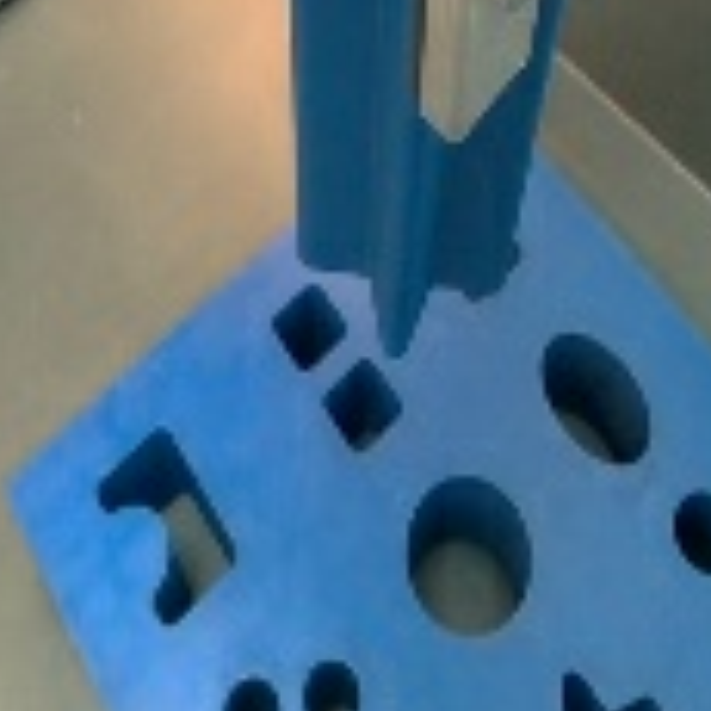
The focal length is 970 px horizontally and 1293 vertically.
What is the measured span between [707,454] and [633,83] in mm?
171

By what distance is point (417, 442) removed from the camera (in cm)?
36.6

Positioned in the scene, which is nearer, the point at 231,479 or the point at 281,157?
the point at 231,479

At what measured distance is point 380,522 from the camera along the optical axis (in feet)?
1.165

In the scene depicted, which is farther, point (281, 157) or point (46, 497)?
point (281, 157)

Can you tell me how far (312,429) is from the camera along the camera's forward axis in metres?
0.368

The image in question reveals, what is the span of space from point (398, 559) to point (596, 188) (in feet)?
0.619

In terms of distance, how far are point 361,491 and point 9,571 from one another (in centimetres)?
15.6

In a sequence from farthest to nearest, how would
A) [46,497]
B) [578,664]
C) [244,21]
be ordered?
[244,21] → [46,497] → [578,664]

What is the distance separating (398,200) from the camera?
0.161 metres

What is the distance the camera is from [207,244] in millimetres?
460

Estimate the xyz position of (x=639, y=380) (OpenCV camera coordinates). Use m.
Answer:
(0.108, 0.006, 0.372)

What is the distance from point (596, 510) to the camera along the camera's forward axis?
35.5 centimetres

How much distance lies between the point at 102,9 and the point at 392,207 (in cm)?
39.9

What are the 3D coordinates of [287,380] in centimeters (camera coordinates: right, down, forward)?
(-2.6, 0.7, 37.6)

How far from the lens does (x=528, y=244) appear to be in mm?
394

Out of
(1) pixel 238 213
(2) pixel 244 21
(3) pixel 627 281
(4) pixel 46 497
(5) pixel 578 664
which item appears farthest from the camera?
(2) pixel 244 21

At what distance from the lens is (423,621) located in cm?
34.2

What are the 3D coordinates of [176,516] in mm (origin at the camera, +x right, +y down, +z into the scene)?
(-74, 49, 404)

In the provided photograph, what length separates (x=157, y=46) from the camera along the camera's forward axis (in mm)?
505

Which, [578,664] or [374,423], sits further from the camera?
[374,423]

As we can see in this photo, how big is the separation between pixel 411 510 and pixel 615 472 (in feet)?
0.246

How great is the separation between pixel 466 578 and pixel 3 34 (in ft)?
1.085
